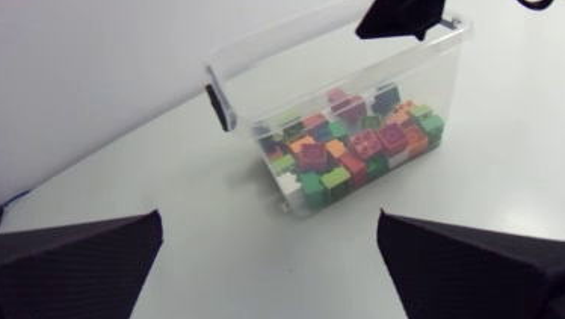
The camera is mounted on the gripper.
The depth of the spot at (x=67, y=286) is 5.6 cm.
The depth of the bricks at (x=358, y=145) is 36.5 cm.
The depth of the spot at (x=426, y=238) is 7.9 cm.
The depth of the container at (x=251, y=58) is 42.4 cm.
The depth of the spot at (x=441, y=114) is 39.6 cm.
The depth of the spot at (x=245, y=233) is 42.1 cm.
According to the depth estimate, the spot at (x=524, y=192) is 34.2 cm from the camera.
